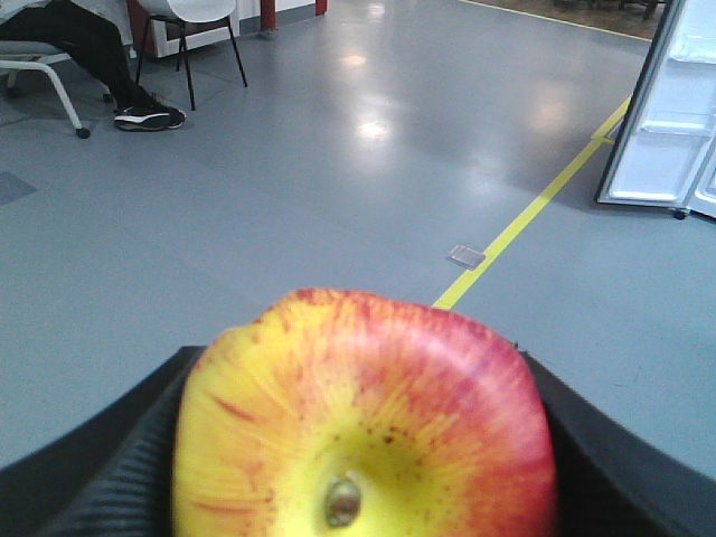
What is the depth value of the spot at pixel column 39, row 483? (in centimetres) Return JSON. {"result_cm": 7.8}
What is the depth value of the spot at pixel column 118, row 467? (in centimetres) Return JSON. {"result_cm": 7.5}
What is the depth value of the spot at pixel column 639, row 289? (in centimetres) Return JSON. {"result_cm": 194.6}
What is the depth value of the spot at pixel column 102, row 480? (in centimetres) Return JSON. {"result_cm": 7.3}
